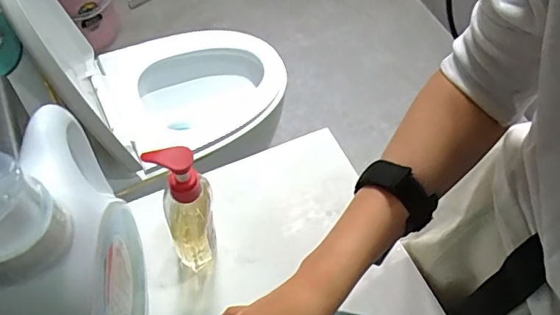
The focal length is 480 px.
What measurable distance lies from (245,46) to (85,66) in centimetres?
41.1

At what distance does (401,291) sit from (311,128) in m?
1.258

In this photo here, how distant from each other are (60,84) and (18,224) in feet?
1.997

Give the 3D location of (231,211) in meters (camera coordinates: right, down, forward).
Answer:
(-0.059, 0.066, 0.582)

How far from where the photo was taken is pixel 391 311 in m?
0.513

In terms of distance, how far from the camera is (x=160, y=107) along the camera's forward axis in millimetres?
1376

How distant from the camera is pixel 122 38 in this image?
197.0 centimetres

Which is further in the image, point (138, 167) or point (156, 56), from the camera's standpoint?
point (156, 56)

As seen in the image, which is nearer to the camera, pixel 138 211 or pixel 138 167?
pixel 138 211

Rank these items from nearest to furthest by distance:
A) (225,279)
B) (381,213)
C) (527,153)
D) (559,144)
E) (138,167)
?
(559,144), (381,213), (527,153), (225,279), (138,167)

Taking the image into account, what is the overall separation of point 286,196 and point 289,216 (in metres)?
0.029

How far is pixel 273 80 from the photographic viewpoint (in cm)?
129.6

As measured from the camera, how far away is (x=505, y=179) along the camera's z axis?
430mm

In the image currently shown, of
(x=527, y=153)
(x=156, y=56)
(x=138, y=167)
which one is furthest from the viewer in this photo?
(x=156, y=56)

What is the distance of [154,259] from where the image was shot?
545 mm

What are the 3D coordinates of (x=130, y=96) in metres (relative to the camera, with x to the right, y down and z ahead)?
(-0.407, -0.167, 1.295)

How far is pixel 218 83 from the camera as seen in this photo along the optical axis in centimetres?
135.5

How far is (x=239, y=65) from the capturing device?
1.323 m

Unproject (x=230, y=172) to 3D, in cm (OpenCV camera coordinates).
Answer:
(-6.3, 1.9, 60.6)

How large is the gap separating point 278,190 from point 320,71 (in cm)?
139.4

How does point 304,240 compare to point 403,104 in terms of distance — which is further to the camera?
point 403,104

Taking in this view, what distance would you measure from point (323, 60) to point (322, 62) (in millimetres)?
14

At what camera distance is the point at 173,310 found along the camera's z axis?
20.38 inches
